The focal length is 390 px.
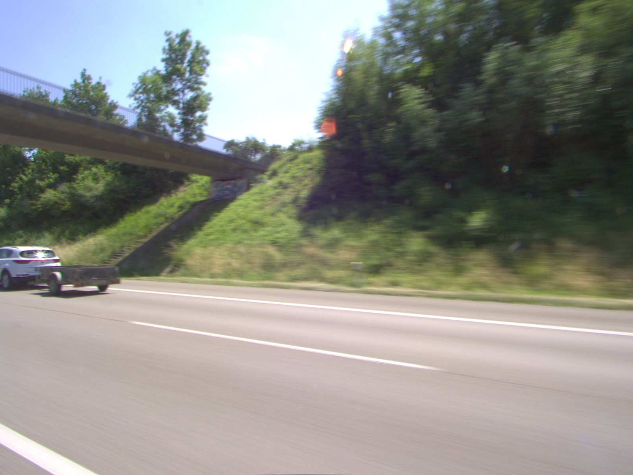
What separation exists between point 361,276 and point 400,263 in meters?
1.72

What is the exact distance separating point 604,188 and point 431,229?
720cm

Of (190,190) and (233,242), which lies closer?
(233,242)

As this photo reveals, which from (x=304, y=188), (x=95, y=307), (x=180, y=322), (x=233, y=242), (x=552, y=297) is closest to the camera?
(x=180, y=322)

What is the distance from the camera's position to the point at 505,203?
17875mm

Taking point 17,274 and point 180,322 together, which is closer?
point 180,322

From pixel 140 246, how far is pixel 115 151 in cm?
783

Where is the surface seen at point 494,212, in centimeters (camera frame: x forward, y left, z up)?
(1726, -775, 104)

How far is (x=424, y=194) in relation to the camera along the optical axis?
19.6m

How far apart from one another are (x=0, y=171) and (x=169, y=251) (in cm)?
4079

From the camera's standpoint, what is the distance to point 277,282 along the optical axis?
17.8 metres

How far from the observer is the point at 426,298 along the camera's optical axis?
12341mm

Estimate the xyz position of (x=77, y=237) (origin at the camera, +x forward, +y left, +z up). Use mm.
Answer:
(32732, 20598, 13)

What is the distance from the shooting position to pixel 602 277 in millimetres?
12950

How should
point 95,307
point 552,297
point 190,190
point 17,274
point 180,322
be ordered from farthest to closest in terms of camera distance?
point 190,190 → point 17,274 → point 552,297 → point 95,307 → point 180,322

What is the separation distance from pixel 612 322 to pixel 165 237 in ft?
86.7

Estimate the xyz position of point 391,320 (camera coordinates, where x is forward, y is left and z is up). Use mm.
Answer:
(8464, -1616, -1721)

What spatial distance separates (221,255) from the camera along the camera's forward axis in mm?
21590

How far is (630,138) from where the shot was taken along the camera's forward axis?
17.2 meters

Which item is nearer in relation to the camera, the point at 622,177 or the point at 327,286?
the point at 327,286

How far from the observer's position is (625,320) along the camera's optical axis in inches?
343

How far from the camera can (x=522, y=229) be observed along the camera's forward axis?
15.6 m

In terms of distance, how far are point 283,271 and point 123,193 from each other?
24.8m
